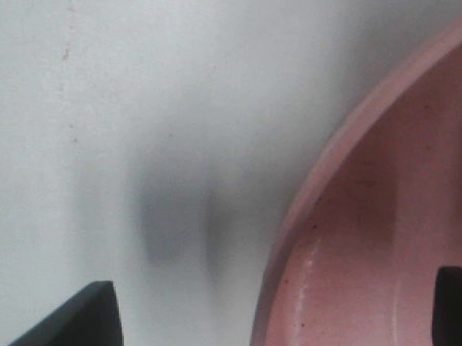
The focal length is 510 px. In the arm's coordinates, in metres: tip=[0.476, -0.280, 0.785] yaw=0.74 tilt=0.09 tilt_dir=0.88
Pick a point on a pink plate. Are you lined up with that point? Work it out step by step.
Pink plate: pixel (441, 173)
Where the gripper would land: (257, 256)
Error right in the image: about 0.049 m
Error up in the image: about 0.026 m
Image right, in the arm's axes = (cos(yaw), sin(yaw)) = (cos(0.74), sin(0.74)) = (0.738, 0.674)
Image up, in the arm's axes = (-sin(yaw), cos(yaw)) = (-0.674, 0.738)
Move = error right * image right + error up * image up = 0.049 * (0.738, 0.674) + 0.026 * (-0.674, 0.738) = (0.019, 0.052) m
New position = tip + move = (0.476, -0.280) + (0.019, 0.052) = (0.495, -0.228) m
Distance to move = sqrt(0.019^2 + 0.052^2) = 0.055 m
Lined up (within 0.02 m)? 0.055 >= 0.02, so no
